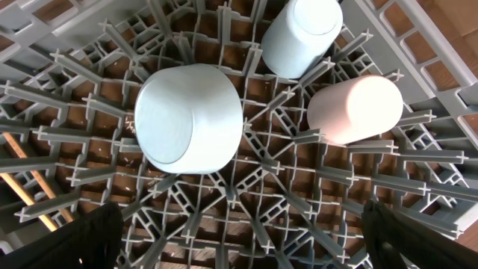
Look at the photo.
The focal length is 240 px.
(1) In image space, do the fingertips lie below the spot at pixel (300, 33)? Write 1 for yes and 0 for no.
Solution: 1
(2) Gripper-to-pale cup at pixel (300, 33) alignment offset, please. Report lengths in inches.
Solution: right by 2.4 and up by 2.4
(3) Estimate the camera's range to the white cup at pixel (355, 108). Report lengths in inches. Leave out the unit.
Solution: 8.7
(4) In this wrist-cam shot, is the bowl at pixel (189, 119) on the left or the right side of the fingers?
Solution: left
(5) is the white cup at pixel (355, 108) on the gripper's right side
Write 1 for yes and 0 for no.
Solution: 1
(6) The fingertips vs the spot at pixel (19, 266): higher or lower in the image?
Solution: higher
